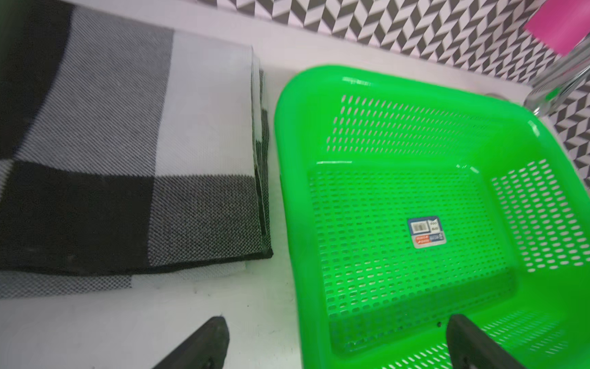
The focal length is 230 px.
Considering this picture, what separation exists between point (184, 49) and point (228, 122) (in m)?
0.092

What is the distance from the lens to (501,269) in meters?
0.301

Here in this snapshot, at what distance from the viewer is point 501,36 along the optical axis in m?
0.444

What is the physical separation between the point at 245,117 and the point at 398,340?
0.267m

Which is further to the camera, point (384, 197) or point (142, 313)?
point (384, 197)

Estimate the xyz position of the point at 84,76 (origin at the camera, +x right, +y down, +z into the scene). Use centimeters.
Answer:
(-18.4, -8.9, 21.9)

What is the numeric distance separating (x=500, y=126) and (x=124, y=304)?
453 mm

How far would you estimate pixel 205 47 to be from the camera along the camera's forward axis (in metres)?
0.263

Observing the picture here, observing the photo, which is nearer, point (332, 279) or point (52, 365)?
point (52, 365)

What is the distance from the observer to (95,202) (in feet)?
0.610

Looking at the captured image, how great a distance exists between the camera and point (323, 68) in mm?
197

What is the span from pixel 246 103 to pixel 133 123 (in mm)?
103

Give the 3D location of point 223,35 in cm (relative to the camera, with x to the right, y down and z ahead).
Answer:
(-9.7, -19.2, 32.5)

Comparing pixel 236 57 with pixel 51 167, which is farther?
pixel 236 57

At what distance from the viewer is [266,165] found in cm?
24.5

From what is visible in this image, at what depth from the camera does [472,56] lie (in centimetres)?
48.1

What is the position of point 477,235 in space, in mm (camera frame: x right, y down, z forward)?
(266, 70, 311)

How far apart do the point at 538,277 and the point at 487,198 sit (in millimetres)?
117

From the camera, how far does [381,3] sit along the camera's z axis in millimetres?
363

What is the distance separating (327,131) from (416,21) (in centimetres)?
32.9

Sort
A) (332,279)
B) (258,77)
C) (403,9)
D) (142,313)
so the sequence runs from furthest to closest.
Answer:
(403,9), (258,77), (332,279), (142,313)

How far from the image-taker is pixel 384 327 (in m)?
0.228

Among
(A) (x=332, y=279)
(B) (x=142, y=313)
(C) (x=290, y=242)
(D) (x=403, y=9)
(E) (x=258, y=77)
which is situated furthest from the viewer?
(D) (x=403, y=9)
